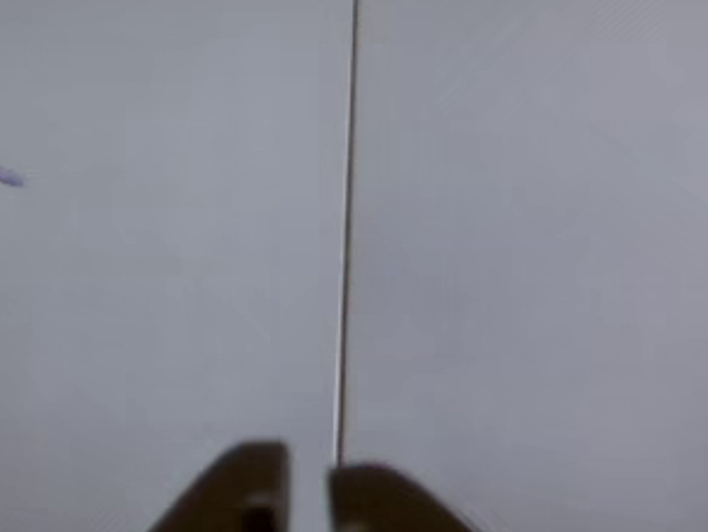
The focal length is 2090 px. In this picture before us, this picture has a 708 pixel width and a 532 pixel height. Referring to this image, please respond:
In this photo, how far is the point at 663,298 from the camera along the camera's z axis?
409 mm

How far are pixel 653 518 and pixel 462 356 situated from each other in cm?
4.7

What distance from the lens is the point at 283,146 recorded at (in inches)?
16.10

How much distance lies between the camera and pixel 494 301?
40.4 centimetres

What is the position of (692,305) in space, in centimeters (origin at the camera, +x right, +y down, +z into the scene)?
(6.6, 0.8, 40.9)

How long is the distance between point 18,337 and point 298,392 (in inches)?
2.10

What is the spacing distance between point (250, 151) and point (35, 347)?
5.6cm

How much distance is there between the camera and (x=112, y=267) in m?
0.400

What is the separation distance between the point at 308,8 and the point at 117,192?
54 millimetres

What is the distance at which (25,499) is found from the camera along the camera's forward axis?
0.385 m

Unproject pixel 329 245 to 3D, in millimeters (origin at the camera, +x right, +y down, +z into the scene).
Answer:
(-5, -4, 404)

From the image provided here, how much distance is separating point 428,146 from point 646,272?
5.0cm

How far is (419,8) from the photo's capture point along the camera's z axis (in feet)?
1.381

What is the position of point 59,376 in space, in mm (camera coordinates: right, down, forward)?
(-55, 21, 393)

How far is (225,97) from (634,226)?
0.085m

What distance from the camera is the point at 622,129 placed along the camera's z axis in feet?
1.372

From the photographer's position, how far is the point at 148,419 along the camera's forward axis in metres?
0.392

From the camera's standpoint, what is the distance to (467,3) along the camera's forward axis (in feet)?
1.384
